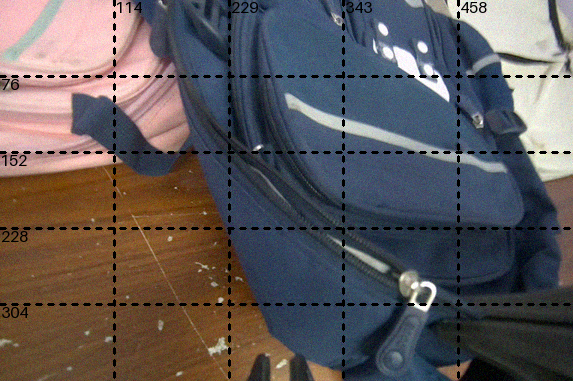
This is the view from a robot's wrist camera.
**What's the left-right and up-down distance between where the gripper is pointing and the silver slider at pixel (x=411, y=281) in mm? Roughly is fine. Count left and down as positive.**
[-59, -16]

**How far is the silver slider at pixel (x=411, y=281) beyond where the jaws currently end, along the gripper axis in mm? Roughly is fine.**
16

